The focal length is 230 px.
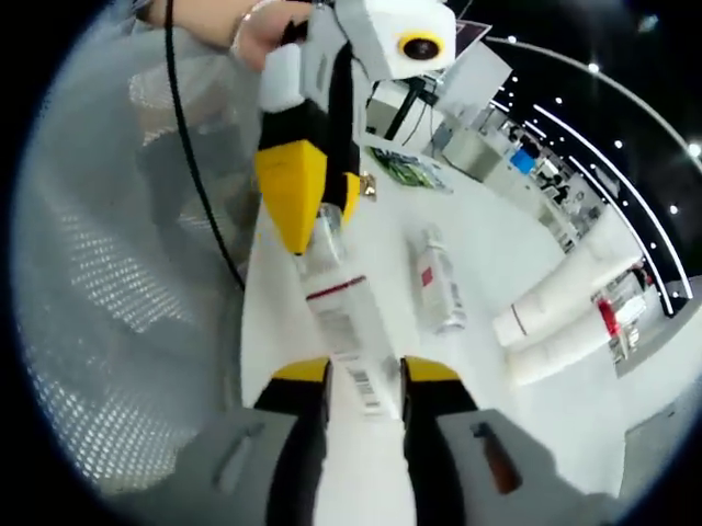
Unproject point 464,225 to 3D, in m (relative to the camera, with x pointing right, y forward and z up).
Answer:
(0.170, 0.351, 0.055)

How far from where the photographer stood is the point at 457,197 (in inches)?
16.50

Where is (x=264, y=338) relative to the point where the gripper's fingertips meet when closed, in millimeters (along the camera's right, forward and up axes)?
(-73, 4, 4)

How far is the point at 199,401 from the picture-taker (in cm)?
8.6

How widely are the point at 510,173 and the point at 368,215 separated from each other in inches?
113.56

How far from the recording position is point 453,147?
320.8 centimetres

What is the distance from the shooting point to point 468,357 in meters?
0.19

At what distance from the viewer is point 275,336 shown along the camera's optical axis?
136 millimetres

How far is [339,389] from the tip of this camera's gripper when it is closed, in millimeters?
38

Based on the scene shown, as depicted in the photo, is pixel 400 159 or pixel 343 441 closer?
pixel 343 441

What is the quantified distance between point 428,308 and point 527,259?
1.245 ft

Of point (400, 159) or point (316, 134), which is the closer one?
point (316, 134)

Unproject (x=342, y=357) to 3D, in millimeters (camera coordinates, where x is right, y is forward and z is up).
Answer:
(-9, 109, -51)

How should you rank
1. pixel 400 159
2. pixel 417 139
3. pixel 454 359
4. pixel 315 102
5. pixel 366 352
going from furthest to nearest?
pixel 417 139 > pixel 400 159 > pixel 454 359 > pixel 366 352 > pixel 315 102

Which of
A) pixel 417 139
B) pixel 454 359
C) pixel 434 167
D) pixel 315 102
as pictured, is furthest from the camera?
pixel 417 139

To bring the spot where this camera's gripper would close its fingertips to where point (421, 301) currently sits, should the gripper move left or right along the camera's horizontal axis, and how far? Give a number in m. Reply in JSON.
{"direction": "right", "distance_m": 0.045}

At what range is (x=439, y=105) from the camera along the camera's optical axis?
3.29 m

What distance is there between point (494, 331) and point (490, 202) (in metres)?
0.43

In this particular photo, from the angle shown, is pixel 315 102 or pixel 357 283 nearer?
pixel 315 102

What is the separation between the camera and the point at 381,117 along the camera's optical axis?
1.75 metres

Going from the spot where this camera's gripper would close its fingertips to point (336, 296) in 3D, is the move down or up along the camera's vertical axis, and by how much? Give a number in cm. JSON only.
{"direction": "up", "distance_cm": 3.7}

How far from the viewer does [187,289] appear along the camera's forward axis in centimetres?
12.5

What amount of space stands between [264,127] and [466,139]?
12.457ft

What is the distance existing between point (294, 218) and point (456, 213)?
344 millimetres

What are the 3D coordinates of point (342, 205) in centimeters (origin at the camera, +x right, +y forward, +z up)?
(-1.1, 13.5, 3.2)

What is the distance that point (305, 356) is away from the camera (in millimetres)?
136

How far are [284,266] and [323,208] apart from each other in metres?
0.08
